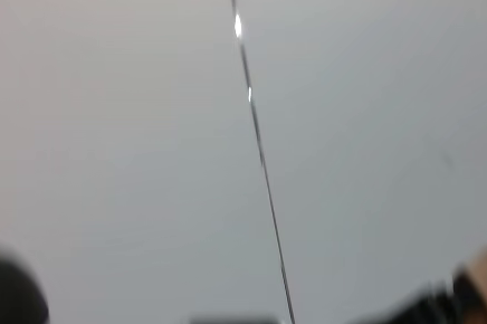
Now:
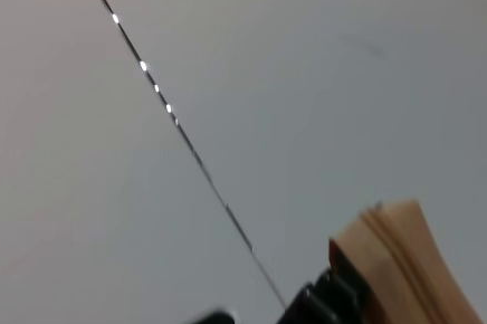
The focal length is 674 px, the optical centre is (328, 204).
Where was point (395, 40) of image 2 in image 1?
[469, 161]
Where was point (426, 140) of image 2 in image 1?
[472, 252]
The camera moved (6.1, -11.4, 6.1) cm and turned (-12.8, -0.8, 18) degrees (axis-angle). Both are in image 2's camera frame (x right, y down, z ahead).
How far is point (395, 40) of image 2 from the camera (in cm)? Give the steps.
Same point in image 1: (469, 161)
Lens distortion: small
Corrected for the turn = (469, 161) rotated by (12.8, 0.8, -18) degrees = (440, -39)
Parallax in y = -39 − 40 = -79 px
Pixels from centre = -39 − 204 = -243 px
Depth = (focal length × move down − pixels from centre × move ahead) / parallax = (674 × (-11.4) − (-243) × 6.1) / (-79) = (-7683.6 − (-1482.3)) / (-79) = -6201.3 / (-79) = 78.5 cm
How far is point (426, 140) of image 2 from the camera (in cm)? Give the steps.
Same point in image 1: (472, 252)
Lens distortion: small
Corrected for the turn = (472, 252) rotated by (12.8, 0.8, -18) degrees = (468, 53)
Parallax in y = 53 − 140 = -87 px
Pixels from centre = 53 − 204 = -151 px
Depth = (focal length × move down − pixels from centre × move ahead) / parallax = (674 × (-11.4) − (-151) × 6.1) / (-87) = (-7683.6 − (-921.1)) / (-87) = -6762.5 / (-87) = 77.7 cm
